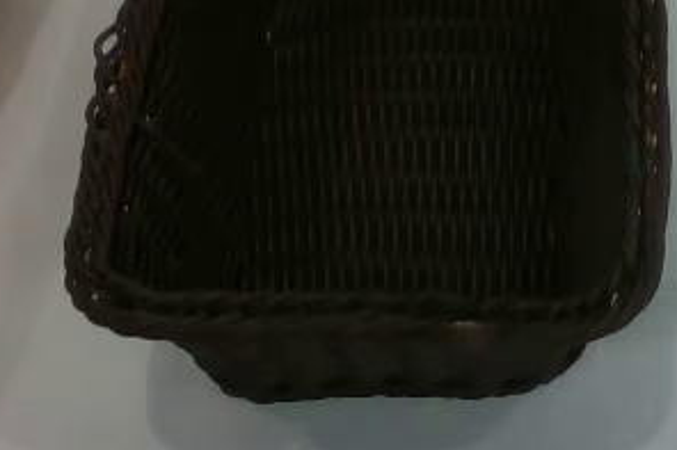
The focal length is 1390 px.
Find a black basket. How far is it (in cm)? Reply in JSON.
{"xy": [389, 55], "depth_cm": 60.6}
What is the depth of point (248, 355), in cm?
46.1
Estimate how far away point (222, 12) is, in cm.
56.6
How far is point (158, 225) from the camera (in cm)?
48.1
